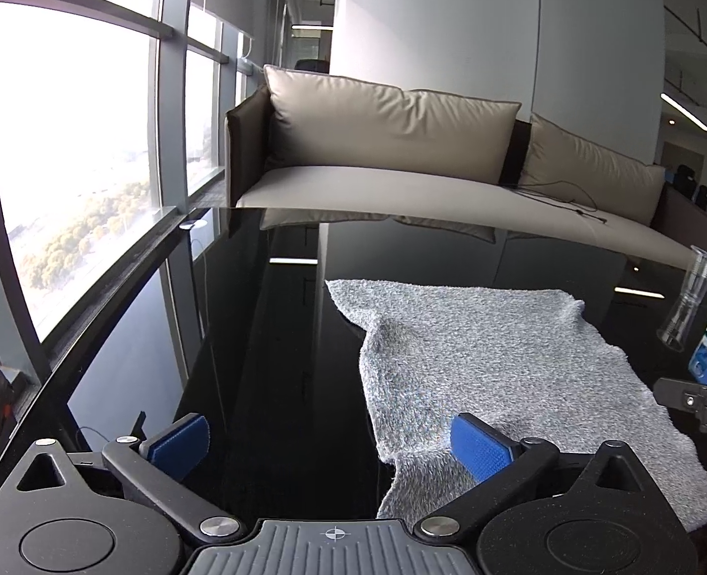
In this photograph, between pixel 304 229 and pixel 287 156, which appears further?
pixel 287 156

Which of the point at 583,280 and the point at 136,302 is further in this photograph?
the point at 583,280

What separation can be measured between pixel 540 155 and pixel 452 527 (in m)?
1.75

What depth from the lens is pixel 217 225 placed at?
484 millimetres

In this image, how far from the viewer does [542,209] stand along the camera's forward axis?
106.2 centimetres

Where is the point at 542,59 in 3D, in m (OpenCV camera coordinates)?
(0.948, -1.159, 1.439)

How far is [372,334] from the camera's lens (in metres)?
0.26

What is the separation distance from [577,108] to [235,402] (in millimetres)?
2111

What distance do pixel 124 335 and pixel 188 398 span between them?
97 mm

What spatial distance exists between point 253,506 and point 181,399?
0.09 m

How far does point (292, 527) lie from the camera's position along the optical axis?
56 millimetres

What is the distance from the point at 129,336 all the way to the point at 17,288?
2.578ft

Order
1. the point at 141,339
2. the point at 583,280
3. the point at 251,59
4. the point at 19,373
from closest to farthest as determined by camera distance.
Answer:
1. the point at 141,339
2. the point at 583,280
3. the point at 19,373
4. the point at 251,59

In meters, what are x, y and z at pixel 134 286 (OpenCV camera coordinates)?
(-0.213, -0.005, 0.322)

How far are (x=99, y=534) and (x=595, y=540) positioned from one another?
90 millimetres

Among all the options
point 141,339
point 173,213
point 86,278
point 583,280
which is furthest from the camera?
point 173,213

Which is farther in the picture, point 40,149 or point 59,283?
point 59,283

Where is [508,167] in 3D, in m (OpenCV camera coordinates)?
(0.707, -0.558, 1.548)

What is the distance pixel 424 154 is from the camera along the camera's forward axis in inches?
51.88

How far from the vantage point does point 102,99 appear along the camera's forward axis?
4.048 feet

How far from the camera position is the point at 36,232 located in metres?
0.89

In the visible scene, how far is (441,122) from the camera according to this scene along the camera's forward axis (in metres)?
1.28

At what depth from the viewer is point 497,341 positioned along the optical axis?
0.28 metres
